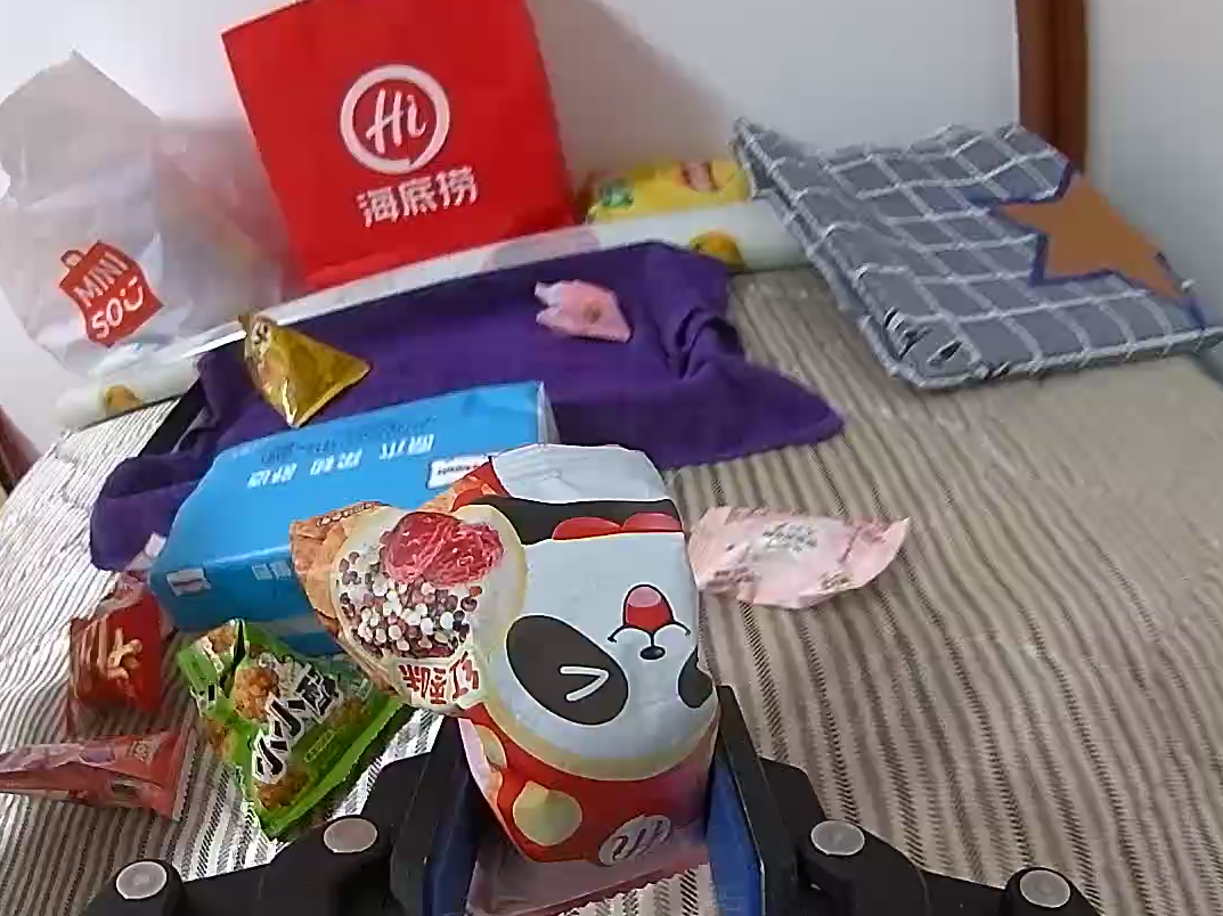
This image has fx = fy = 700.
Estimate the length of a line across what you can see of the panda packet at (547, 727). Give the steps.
True span ≈ 6.0 cm
Edge pixels: (464, 475), (593, 867)
Span in the image = √((593 − 464)² + (867 − 475)²) = 413 px
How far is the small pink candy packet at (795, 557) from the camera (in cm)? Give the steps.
True span ≈ 3.2 cm
Edge pixels: (792, 609), (799, 515)
Span in the image = √((799 − 792)² + (609 − 515)²) = 94 px
Depth = focal length × true span / span in the image = 700 × 3.2 / 94 = 23.8 cm
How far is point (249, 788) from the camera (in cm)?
19.6
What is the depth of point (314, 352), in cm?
41.7
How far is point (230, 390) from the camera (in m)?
0.44
